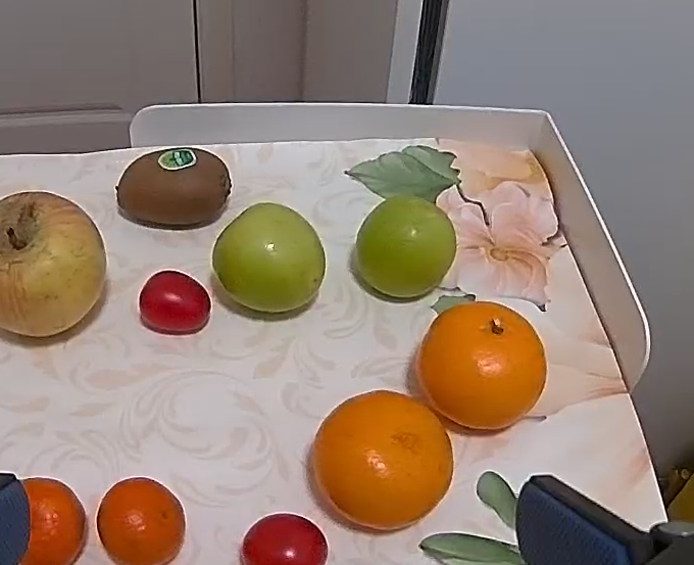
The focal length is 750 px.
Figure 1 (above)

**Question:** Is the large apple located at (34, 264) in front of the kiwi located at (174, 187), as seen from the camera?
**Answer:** yes

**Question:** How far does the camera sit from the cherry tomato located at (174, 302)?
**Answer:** 36.7 centimeters

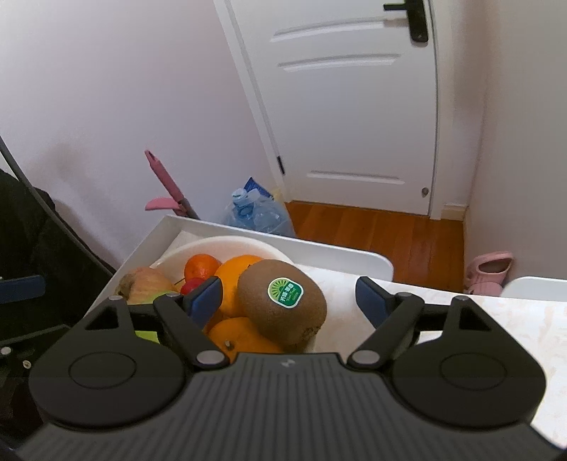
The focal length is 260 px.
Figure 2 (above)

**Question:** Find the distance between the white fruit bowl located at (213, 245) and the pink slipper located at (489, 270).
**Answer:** 57.5 centimeters

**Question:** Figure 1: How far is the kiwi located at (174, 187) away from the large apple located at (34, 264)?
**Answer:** 10.6 centimeters

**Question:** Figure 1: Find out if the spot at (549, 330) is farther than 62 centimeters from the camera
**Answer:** no

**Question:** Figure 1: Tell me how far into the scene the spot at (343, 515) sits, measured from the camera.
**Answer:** 30.1 centimeters

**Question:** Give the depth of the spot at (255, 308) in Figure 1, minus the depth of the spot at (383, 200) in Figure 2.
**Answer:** -86.8 centimeters

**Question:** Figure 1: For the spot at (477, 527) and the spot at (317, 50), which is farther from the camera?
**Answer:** the spot at (317, 50)

